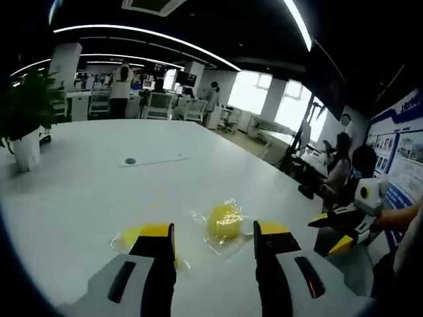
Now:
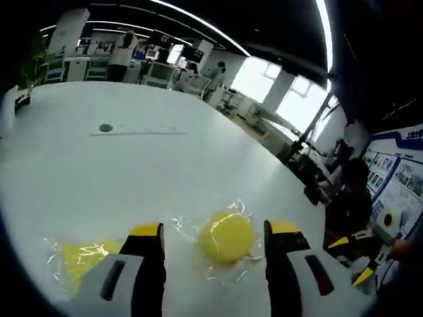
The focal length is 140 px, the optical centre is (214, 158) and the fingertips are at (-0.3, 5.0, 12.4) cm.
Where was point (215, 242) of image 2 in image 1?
[217, 224]
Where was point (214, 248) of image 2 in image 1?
[216, 227]
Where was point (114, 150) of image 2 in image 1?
[140, 176]
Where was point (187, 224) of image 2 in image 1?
[199, 214]
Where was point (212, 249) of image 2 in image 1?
[215, 227]
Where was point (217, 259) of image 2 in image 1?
[220, 237]
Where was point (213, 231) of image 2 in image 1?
[215, 216]
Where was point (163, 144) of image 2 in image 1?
[175, 168]
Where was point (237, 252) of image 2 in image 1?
[234, 231]
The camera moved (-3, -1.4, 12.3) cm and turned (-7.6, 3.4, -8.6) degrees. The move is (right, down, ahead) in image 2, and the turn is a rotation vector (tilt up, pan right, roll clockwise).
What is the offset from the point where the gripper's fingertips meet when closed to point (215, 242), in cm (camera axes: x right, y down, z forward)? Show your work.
Same point in image 1: (217, 224)
Lens distortion: too large to triangulate
Depth by eye ≈ 15.6 cm
Right of the camera ≈ 0.1 cm
Down from the camera ≈ 10.6 cm
From the fingertips = (right, down, depth) - fingertips = (0.1, 10.6, 15.6) - (-0.3, 5.0, 12.4) = (0.4, 5.6, 3.2) cm
Between the fingers? no
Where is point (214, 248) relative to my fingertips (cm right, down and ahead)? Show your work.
Same point in image 1: (216, 227)
Lens distortion: too large to triangulate
Depth by eye ≈ 15.1 cm
Right of the camera ≈ 0.0 cm
Down from the camera ≈ 11.4 cm
From the fingertips = (right, down, depth) - fingertips = (0.0, 11.4, 15.1) - (-0.3, 5.0, 12.4) = (0.3, 6.4, 2.7) cm
Between the fingers? no
